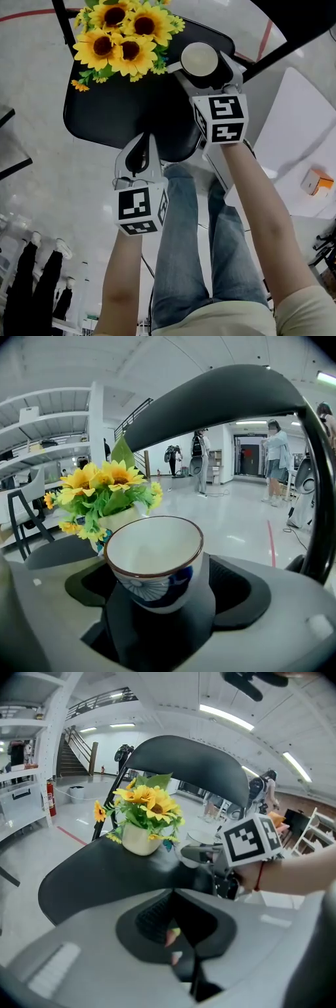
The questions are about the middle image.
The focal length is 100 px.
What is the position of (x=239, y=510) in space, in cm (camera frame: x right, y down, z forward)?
(108.7, 9.1, 135.1)

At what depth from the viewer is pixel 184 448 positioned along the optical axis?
400.6 centimetres

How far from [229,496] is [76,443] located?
9.142ft

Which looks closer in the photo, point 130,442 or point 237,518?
point 130,442

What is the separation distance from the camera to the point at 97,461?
1.226m

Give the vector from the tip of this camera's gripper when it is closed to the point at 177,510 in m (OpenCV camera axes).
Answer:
(0.150, 0.040, 1.388)

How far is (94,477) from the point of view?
0.108 meters

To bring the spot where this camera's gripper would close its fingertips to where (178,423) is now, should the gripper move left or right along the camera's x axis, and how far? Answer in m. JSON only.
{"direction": "right", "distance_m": 0.035}

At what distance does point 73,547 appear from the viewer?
0.169m

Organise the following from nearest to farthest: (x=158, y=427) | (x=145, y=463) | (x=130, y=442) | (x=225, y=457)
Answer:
(x=158, y=427), (x=130, y=442), (x=225, y=457), (x=145, y=463)

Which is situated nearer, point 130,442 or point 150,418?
point 150,418

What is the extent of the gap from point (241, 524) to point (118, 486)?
4.179 feet

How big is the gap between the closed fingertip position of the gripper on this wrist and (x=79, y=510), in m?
0.125

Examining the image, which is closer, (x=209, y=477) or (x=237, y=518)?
(x=237, y=518)

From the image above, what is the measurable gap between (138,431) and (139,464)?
4.827 m

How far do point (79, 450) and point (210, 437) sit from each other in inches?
157.51

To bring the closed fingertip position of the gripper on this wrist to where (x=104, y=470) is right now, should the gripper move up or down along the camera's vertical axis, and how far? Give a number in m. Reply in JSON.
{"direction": "up", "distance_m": 0.112}

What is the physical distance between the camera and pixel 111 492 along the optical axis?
119mm

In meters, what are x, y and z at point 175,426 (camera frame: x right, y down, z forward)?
(0.016, -0.133, 0.147)

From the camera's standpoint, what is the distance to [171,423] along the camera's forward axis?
0.499ft

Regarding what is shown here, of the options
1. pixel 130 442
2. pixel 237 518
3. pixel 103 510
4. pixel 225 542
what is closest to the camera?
pixel 103 510

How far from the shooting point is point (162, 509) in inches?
60.92

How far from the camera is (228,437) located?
3482 mm

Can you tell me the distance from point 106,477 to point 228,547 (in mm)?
909

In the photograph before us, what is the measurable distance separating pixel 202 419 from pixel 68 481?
0.219 meters

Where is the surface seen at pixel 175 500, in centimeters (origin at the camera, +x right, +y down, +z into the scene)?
(14.6, -5.6, 190.9)

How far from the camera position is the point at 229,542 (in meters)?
0.758
